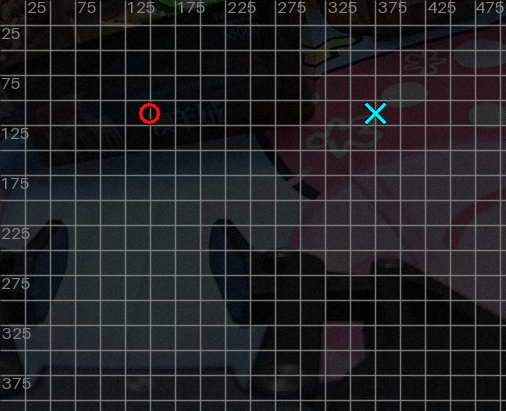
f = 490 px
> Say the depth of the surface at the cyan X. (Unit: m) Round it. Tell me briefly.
Around 0.28 metres.
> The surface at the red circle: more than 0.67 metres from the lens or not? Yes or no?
No.
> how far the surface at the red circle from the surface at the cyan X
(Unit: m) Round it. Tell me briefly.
About 0.14 metres.
